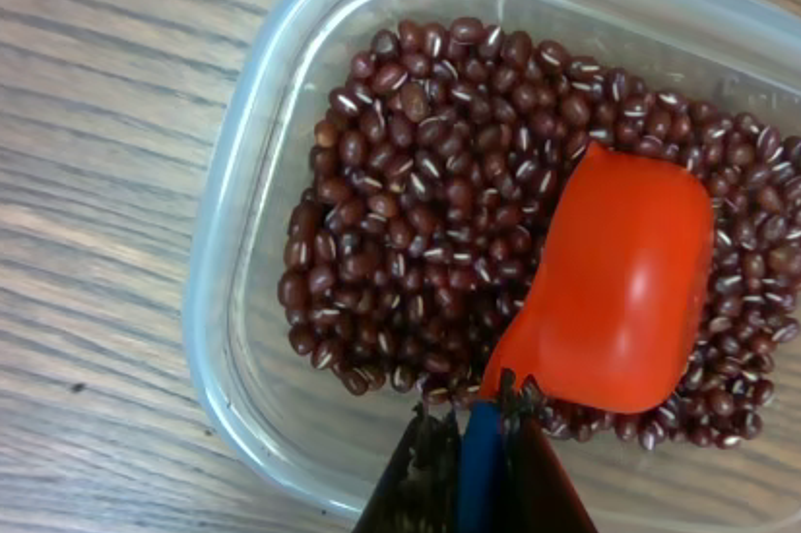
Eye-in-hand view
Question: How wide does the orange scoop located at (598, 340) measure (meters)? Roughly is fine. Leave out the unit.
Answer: 0.04

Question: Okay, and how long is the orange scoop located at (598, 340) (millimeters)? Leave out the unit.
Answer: 56

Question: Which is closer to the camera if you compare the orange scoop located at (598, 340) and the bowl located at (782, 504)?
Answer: orange scoop

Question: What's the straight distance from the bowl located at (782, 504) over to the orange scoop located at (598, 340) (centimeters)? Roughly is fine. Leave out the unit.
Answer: 14

